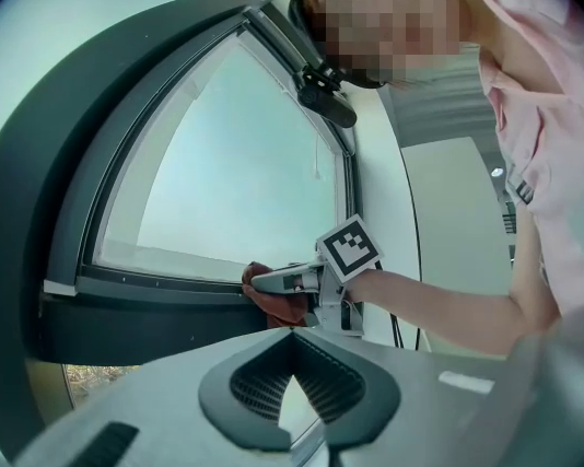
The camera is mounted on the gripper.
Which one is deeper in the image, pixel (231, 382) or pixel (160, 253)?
That would be pixel (160, 253).

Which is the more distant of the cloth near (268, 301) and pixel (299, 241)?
Pixel (299, 241) is further away.

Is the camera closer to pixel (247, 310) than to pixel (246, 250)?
Yes.

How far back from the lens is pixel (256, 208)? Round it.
Looks like 38 cm.

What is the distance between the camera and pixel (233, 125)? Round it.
34 cm from the camera.

